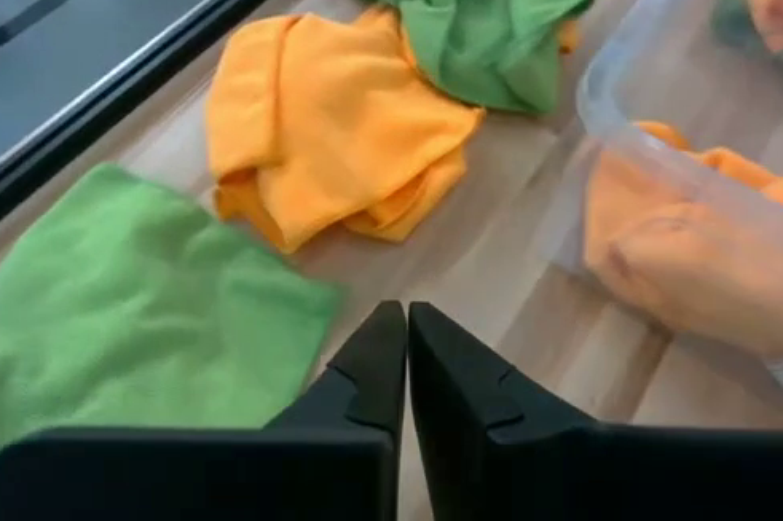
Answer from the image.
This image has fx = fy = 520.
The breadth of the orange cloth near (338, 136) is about 190 millimetres.
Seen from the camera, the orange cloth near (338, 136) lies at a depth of 344 millimetres.
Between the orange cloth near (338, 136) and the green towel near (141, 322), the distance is 168 millimetres.
